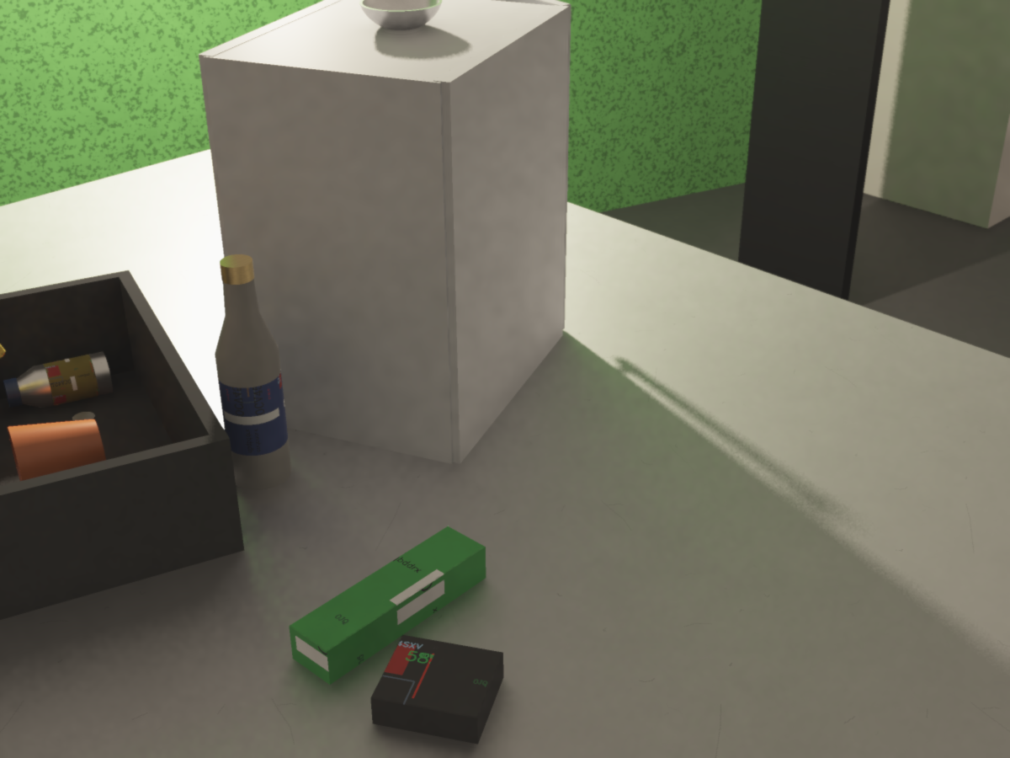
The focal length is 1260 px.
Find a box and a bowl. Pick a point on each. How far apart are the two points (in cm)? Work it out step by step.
Box: at (438, 689), depth ~ 95.1 cm
Bowl: at (401, 18), depth ~ 122.1 cm
Offset across the image ~ 58.6 cm
Depth offset = 122.1 - 95.1 = 27.0 cm
Straight-line distance = sqrt(offset across the image**2 + depth offset**2) = sqrt(58.6**2 + 27.0**2) = 64.5 cm
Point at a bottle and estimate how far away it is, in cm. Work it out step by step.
Position in the image: (250, 382)
Opposite edges: (233, 254), (264, 488)
Size in pixels = sqrt((264 - 233)**2 + (488 - 254)**2) = 236 px
Actual size ~ 23.5 cm
Distance = focal length * actual size / size in pixels = 1260 * 23.5 / 236 = 125.5 cm
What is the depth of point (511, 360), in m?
1.362
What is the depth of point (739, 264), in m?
1.698
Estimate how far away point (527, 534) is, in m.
1.168
